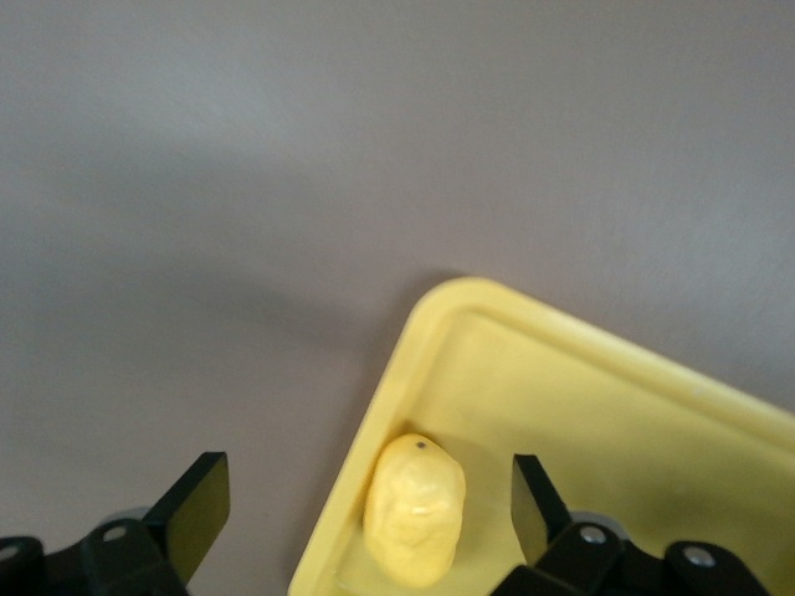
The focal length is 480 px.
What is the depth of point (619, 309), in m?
0.269
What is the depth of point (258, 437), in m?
0.316
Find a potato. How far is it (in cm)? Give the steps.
Location: (415, 509)
Edges: (365, 501), (462, 520)
Apparent span = √((462 − 365)² + (520 − 501)²) = 99 px
Physical span ≈ 5.8 cm
Depth = focal length × physical span ÷ apparent span = 480 × 5.8 ÷ 99 = 28.1 cm
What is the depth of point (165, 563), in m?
0.088
